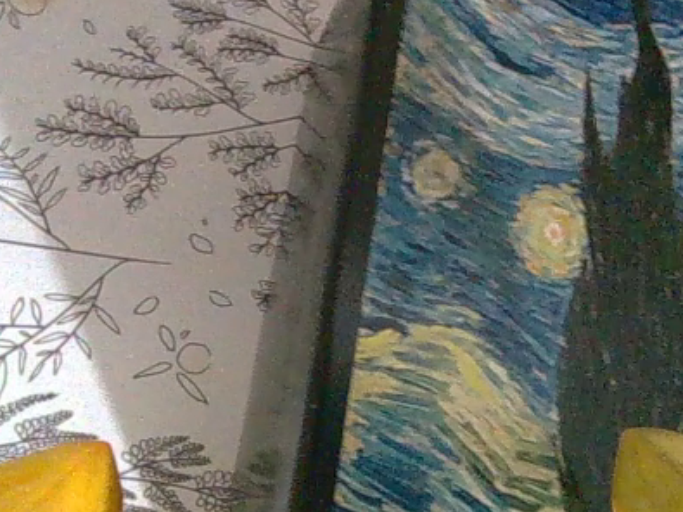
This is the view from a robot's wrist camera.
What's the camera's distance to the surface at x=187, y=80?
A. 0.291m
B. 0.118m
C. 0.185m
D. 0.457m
C. 0.185m
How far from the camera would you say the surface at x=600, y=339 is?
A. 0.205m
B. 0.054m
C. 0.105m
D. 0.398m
C. 0.105m
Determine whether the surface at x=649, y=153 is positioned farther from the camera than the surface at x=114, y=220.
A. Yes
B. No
B. No
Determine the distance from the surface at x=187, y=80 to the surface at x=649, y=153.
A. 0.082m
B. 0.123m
B. 0.123m
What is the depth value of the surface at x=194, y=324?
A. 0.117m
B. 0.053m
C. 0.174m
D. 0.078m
C. 0.174m
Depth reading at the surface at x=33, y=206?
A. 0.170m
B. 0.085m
A. 0.170m
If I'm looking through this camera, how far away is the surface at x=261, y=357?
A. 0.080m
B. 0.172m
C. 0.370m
B. 0.172m
